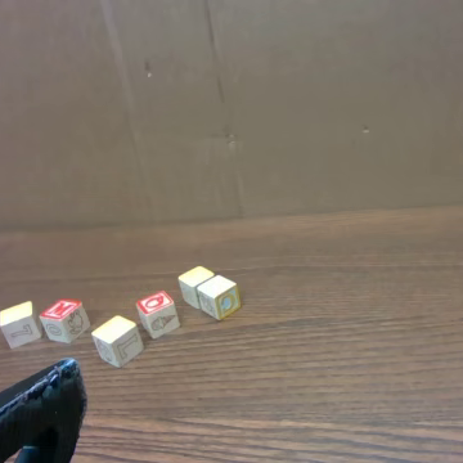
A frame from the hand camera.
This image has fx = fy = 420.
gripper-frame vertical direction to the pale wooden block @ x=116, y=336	down
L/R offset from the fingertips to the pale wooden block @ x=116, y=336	0.151 meters left
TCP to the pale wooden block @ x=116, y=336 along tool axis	0.226 meters
